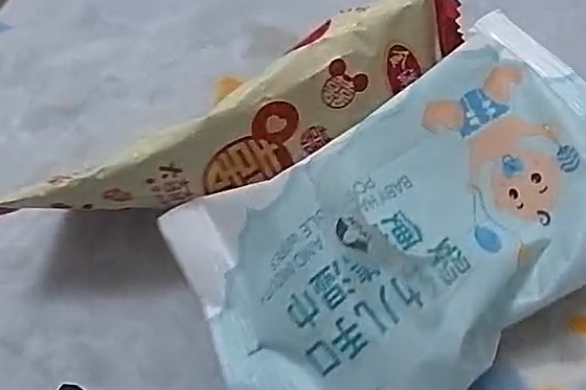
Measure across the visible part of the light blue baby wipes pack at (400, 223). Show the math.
True size: about 5.3 cm
Opposite edges: (345, 134), (489, 365)
Size in the image = sqrt((489 - 345)^2 + (365 - 134)^2) = 272 px
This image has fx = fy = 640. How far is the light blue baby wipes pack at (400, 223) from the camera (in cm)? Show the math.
Distance from the camera = focal length * true size / size in the image = 640 * 5.3 / 272 = 12.5 cm
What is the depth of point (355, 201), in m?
0.120
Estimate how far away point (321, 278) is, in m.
0.120
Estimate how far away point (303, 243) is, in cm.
12.2
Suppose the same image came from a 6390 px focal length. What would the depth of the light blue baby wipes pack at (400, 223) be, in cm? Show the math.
Distance from the camera = focal length * true size / size in the image = 6390 * 5.3 / 272 = 124.5 cm
